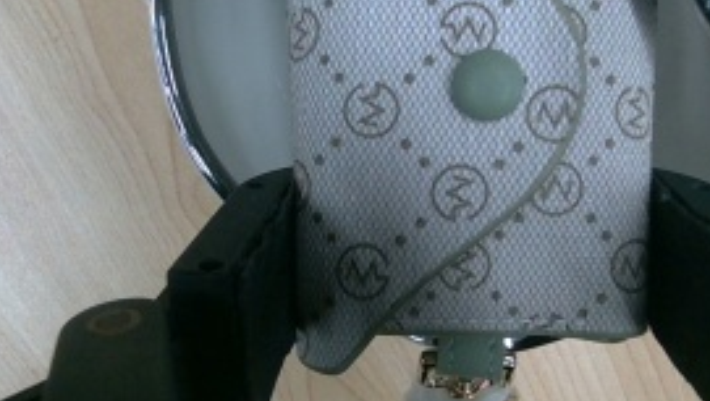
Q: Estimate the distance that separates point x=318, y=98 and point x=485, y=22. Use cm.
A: 2.7 cm
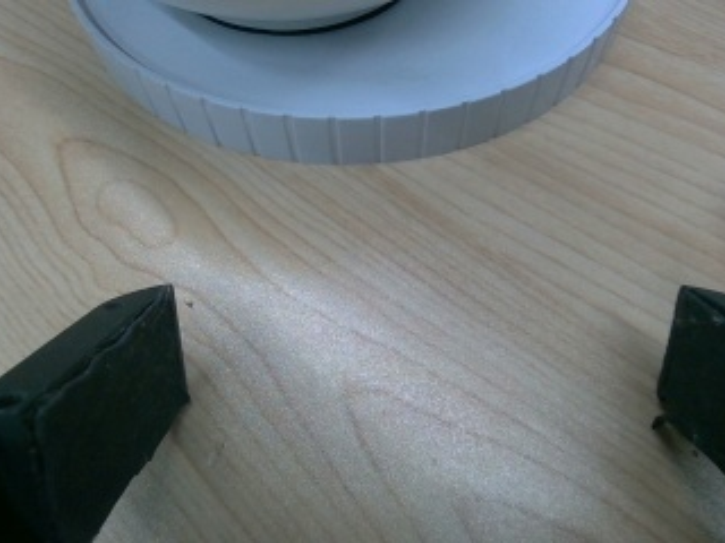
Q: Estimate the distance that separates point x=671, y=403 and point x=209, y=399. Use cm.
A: 8.3 cm
